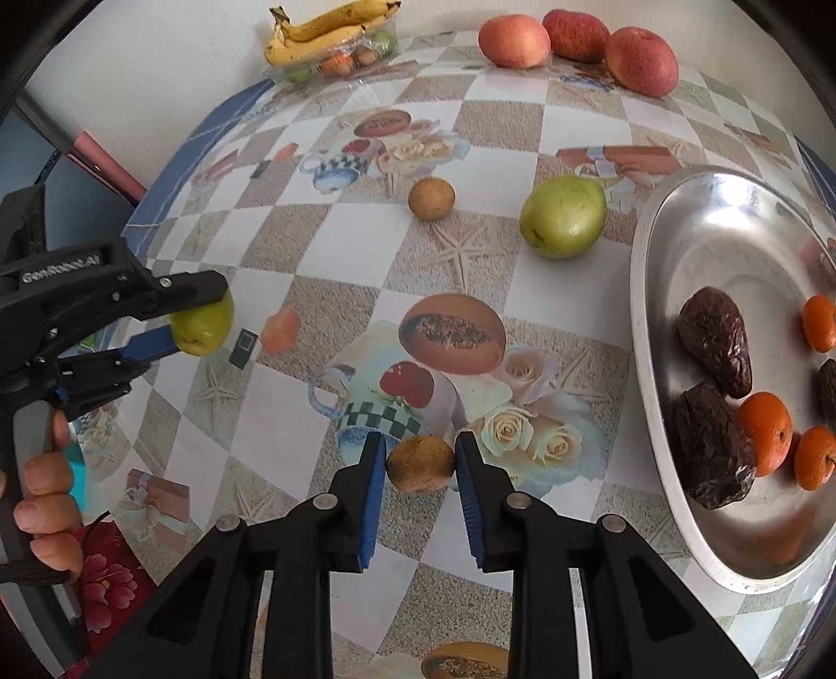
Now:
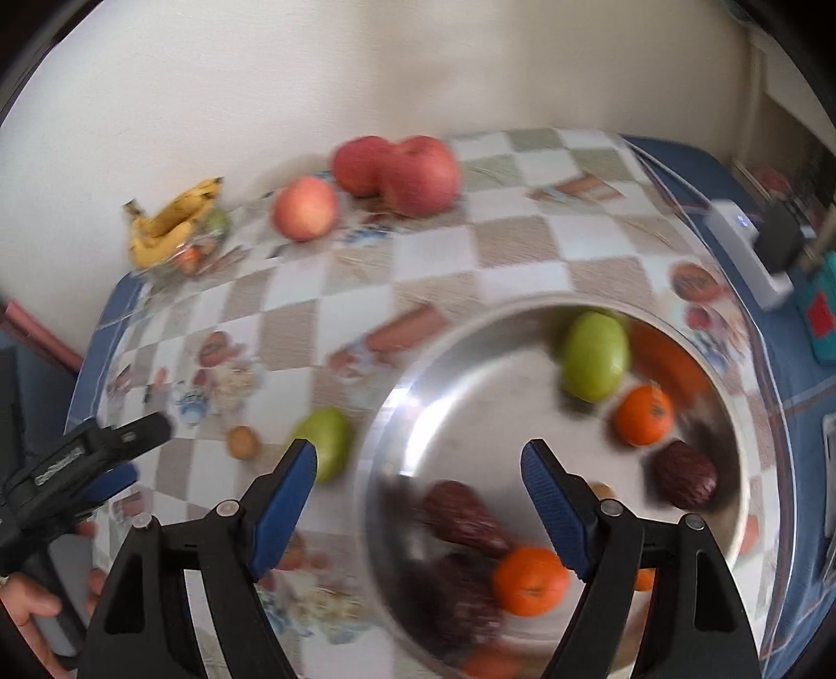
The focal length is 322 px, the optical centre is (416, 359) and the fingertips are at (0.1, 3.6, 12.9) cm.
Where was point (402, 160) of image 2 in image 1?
[634, 38]
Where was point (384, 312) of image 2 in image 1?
[621, 138]
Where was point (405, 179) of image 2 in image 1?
[637, 53]
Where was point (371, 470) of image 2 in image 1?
[646, 259]
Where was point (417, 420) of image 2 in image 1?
[680, 231]
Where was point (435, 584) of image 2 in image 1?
[702, 417]
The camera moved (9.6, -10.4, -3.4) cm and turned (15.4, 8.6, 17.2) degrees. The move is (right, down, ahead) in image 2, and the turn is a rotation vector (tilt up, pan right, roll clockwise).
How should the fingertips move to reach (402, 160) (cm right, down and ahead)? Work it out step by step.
Same point in image 1: (634, 38)
Lens distortion: too large to triangulate
Depth by eye ~ 24.2 cm
Right of the camera ~ -1.3 cm
Down from the camera ~ -17.4 cm
From the fingertips = (right, down, depth) - fingertips = (-1.3, -17.4, 24.2) - (0.1, 3.6, 12.9) = (-1.4, -21.0, 11.3) cm
Would the fingertips close on that exact spot? no
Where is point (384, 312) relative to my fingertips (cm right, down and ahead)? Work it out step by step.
Same point in image 1: (621, 138)
Lens distortion: too large to triangulate
Depth by eye ~ 23.9 cm
Right of the camera = (x - centre x) * depth / focal length = (384 - 416) * 23.9 / 322 = -2.4 cm
Down from the camera = (y - centre y) * depth / focal length = (312 - 359) * 23.9 / 322 = -3.5 cm
From the fingertips = (right, down, depth) - fingertips = (-2.4, -3.5, 23.9) - (0.1, 3.6, 12.9) = (-2.5, -7.1, 11.0) cm
Would the fingertips close on that exact spot? no
